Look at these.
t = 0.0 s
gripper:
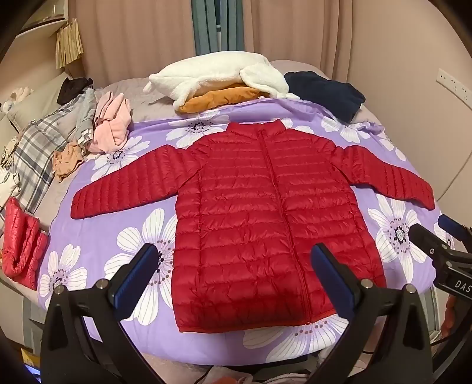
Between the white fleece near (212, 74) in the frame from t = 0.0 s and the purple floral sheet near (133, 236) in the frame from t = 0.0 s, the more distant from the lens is the white fleece.
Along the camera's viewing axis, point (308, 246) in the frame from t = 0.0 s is 289mm out.
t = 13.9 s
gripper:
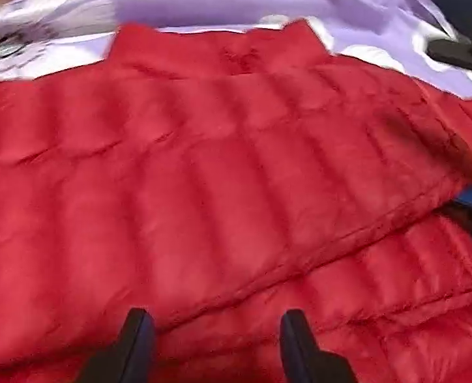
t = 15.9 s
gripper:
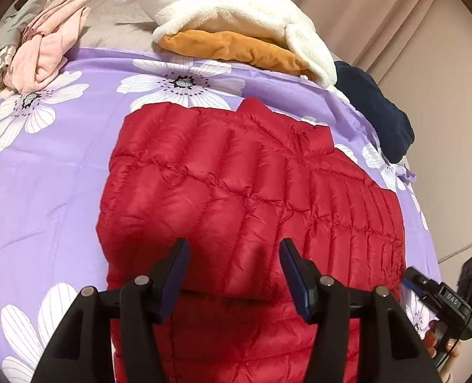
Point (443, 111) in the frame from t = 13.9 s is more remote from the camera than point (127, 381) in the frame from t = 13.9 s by 203mm.
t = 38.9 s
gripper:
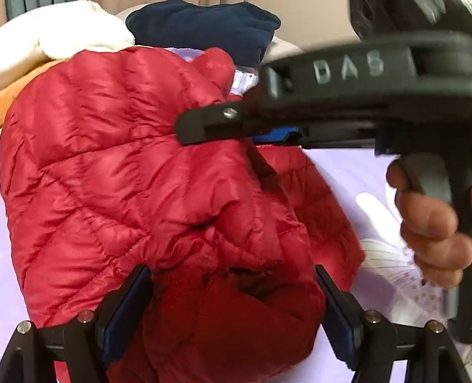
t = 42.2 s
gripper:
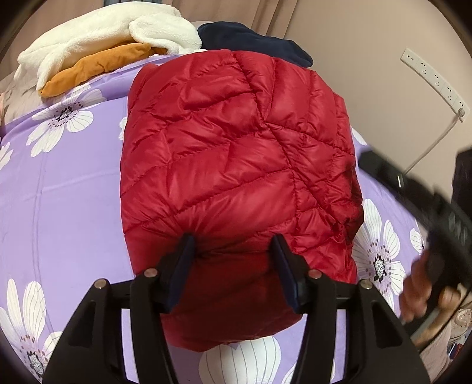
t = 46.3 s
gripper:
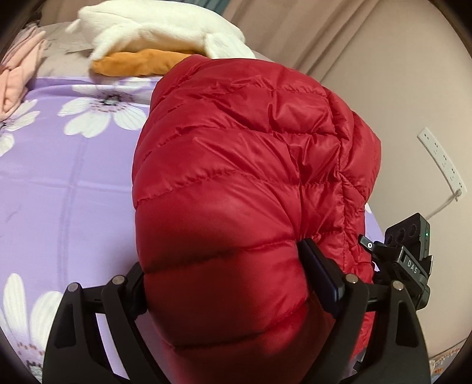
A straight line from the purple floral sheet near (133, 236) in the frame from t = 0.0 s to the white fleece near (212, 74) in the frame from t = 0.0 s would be 593mm long.
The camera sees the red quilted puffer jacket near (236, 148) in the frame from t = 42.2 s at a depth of 109mm.
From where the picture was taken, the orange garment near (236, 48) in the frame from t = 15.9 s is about 304mm away.
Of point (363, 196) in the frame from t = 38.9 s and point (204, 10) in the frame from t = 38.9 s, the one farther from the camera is point (204, 10) in the frame from t = 38.9 s.
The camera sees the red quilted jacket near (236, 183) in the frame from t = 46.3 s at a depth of 81mm.
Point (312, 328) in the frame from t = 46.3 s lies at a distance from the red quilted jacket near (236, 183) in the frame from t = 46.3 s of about 83mm.
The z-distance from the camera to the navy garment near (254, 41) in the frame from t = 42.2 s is 359mm.
